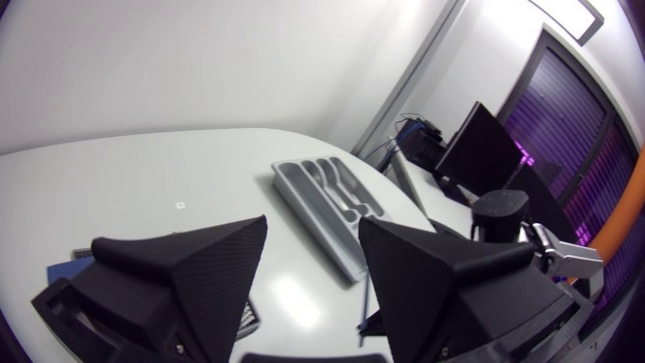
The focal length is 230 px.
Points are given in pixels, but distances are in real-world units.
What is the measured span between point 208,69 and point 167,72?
0.116 meters

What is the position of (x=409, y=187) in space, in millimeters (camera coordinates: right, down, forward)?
(510, 118, 1127)

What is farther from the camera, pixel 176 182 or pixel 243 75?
pixel 243 75

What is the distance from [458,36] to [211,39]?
1.951 metres

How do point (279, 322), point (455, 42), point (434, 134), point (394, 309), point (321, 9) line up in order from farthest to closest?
1. point (455, 42)
2. point (434, 134)
3. point (321, 9)
4. point (279, 322)
5. point (394, 309)

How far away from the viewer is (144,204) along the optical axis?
365 millimetres

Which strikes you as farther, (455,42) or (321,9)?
(455,42)

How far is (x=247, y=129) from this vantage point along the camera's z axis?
0.758 metres

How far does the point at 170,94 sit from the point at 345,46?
2.103 ft

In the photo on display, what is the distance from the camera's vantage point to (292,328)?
32.7cm

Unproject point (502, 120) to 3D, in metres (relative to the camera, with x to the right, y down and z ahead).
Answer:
(1.736, -0.405, 1.534)

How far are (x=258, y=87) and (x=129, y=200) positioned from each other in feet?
1.686

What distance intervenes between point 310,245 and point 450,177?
1017mm

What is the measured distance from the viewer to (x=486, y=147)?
1.034m

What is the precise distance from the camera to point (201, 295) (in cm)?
4.8

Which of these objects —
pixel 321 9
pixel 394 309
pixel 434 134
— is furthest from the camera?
pixel 434 134

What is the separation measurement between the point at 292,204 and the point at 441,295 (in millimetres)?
522

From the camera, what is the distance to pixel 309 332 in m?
0.332

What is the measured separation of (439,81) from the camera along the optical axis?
1.816 m

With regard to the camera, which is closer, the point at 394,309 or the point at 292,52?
the point at 394,309

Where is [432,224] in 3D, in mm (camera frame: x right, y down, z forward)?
(540, 269, 904)

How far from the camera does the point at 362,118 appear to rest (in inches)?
51.35

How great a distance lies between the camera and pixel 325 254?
499mm
